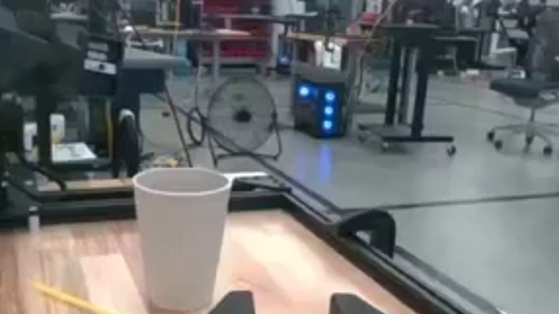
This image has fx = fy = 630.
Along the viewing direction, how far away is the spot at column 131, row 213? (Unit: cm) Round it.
76 cm.
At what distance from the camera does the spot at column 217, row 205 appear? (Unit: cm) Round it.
51 cm.
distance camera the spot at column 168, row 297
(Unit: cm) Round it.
53 cm.
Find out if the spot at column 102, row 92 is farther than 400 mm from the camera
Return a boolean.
True
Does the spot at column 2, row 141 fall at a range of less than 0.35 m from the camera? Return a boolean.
False
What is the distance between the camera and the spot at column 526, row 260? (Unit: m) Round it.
3.14 m.
